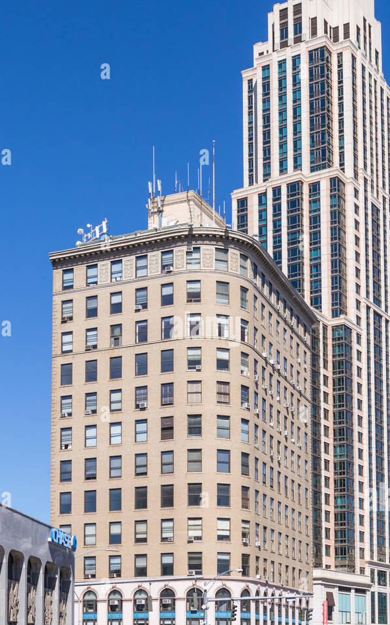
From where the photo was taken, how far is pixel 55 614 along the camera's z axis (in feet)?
202

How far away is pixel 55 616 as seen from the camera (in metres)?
61.7

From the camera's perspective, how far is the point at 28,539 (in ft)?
186

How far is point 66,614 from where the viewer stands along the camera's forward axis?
211 feet

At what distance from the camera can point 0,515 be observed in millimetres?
52221

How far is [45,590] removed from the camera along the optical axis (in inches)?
2381

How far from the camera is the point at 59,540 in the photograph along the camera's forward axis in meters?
62.0
